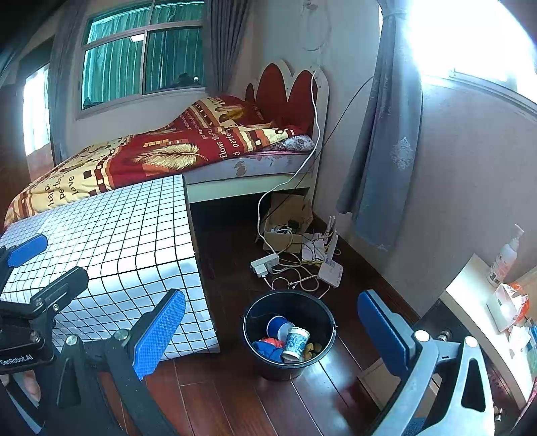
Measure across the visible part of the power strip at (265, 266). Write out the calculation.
Physical span ≈ 13.3 cm
Opposite edges: (253, 271), (279, 261)
Apparent span = √((279 - 253)² + (271 - 261)²) = 28 px
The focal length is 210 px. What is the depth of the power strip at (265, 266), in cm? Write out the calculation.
Depth = focal length × physical span / apparent span = 210 × 13.3 / 28 = 99.8 cm
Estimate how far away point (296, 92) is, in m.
1.080
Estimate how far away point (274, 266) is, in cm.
99.0
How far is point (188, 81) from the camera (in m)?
1.730
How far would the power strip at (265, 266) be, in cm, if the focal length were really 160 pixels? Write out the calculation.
Depth = focal length × physical span / apparent span = 160 × 13.3 / 28 = 76.0 cm
